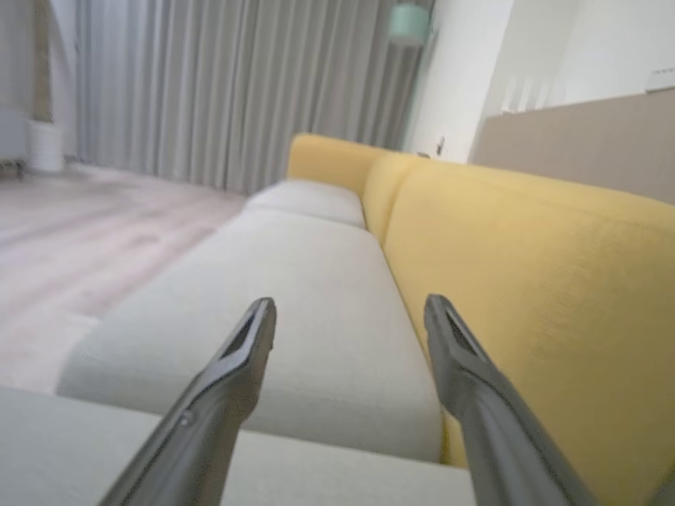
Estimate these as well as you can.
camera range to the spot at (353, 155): 268.8 cm.
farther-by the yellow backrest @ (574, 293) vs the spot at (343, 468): 6.8 cm.
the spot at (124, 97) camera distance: 337.7 cm.
